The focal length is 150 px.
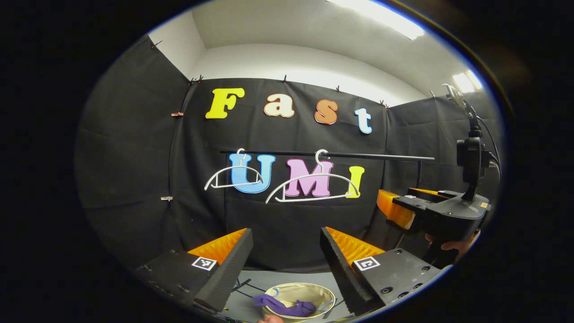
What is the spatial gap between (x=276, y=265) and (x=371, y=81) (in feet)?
8.068

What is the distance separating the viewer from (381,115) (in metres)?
1.174

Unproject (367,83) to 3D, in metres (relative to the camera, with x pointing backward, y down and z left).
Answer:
(-1.262, -1.068, -0.962)

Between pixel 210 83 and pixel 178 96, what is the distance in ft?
1.012

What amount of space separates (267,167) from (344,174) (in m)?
0.590

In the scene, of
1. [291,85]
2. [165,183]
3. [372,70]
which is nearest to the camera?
[165,183]

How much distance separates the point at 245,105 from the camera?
96.5 cm

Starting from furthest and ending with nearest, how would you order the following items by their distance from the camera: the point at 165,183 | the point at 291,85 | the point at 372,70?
the point at 372,70 > the point at 291,85 > the point at 165,183

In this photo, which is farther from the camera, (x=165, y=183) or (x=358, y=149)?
(x=358, y=149)

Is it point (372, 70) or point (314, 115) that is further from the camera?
point (372, 70)

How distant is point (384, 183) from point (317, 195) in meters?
0.687

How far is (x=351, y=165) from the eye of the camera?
3.528 ft

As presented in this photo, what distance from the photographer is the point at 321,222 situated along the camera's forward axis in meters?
0.984

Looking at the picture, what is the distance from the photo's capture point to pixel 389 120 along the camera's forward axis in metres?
1.141

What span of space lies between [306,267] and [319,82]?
197.6 centimetres

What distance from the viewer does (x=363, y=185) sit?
108.2 cm

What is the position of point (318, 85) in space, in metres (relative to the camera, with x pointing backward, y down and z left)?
(-1.167, -0.839, -0.301)

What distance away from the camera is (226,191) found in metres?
0.930

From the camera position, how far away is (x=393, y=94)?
1.301 m

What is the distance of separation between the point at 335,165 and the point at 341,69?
1289 millimetres

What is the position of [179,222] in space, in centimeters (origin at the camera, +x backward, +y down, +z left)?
(-84.2, 56.0, 89.1)

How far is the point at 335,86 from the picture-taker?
1.196 m

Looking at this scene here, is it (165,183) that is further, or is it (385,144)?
(385,144)
